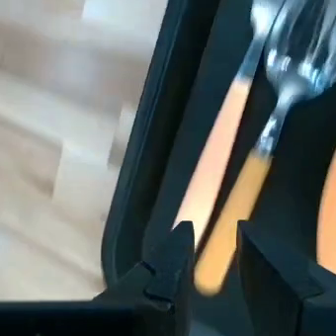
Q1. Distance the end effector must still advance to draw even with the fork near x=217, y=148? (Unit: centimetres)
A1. 8.5 cm

